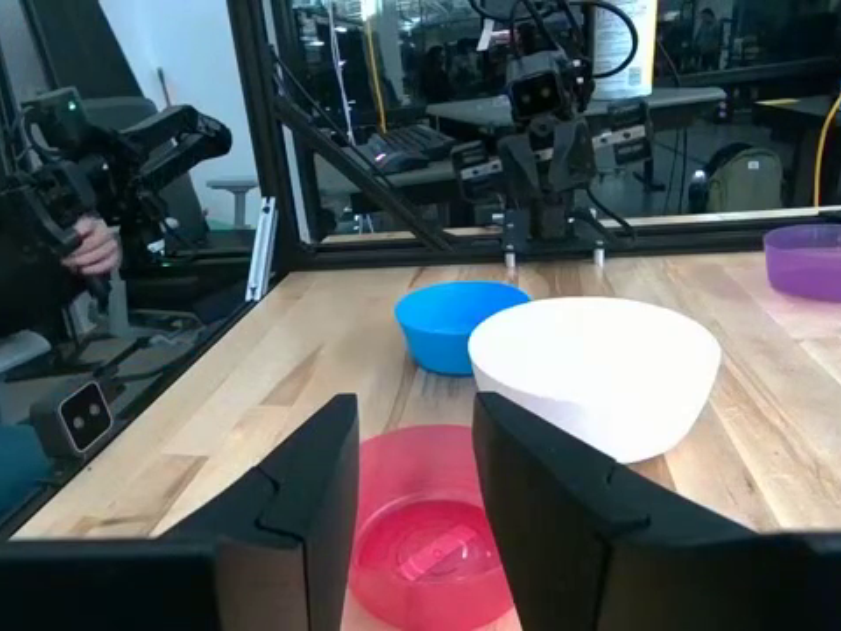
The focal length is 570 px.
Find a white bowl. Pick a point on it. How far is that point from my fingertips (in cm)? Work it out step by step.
Where the fingertips would meet: at (420, 416), depth: about 10.9 cm
White bowl: at (601, 361), depth: about 44.2 cm
Forward = object depth - fingertip depth = 44.2 - 10.9 = 33.3 cm
Right of the fingertips: about 17.3 cm
Down from the fingertips: about 1.5 cm
Total distance = sqrt(forward^2 + right^2 + down^2) = sqrt(33.3^2 + 17.3^2 + 1.5^2) = 37.6 cm
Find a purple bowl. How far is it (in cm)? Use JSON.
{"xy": [836, 263], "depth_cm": 52.3}
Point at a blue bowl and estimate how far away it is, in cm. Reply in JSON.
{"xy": [438, 312], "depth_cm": 54.7}
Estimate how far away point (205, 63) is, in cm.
331.1
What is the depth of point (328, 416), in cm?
9.4
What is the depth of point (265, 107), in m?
0.739
